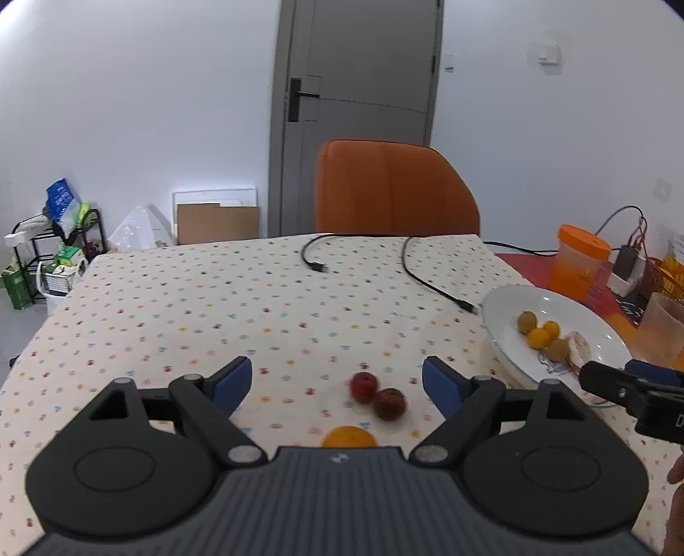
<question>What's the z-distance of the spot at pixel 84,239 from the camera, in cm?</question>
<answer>about 127.3 centimeters</answer>
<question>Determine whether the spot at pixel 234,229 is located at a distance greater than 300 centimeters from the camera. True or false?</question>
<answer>false</answer>
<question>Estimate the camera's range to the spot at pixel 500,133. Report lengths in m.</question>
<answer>about 1.100 meters</answer>
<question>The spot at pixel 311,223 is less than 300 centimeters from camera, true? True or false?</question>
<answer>true</answer>
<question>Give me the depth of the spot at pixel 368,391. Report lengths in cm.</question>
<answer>about 24.0 centimeters</answer>
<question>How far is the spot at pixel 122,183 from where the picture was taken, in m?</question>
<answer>about 1.373 meters</answer>
